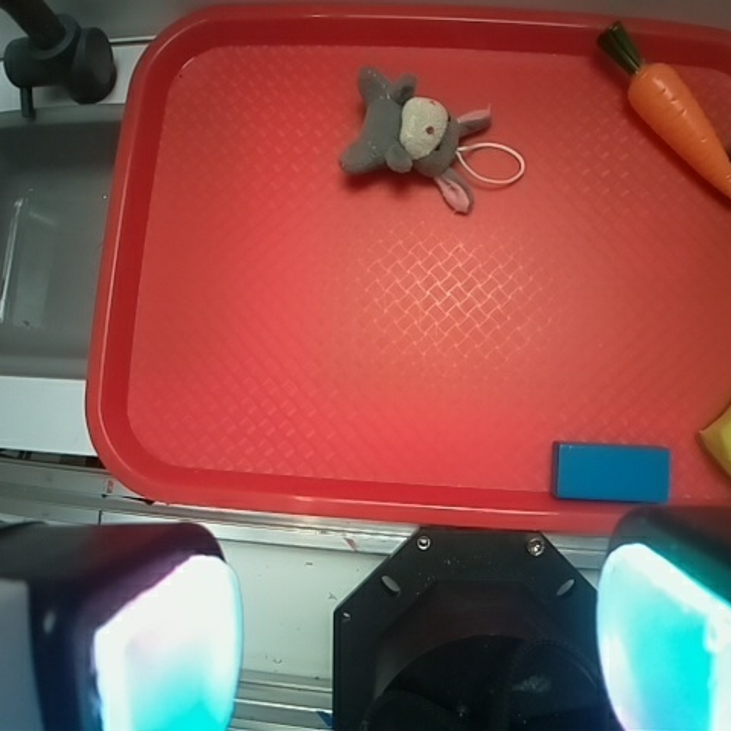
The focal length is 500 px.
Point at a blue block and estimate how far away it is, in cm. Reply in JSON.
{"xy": [611, 471], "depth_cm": 26.8}
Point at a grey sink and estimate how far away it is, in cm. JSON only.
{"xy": [15, 259], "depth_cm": 32.2}
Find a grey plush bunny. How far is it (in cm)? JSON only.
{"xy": [411, 134], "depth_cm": 27.2}
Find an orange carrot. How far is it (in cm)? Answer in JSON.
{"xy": [683, 122], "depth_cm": 28.3}
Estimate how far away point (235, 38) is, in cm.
31.6
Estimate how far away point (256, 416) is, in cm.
29.2
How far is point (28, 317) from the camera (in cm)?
31.7
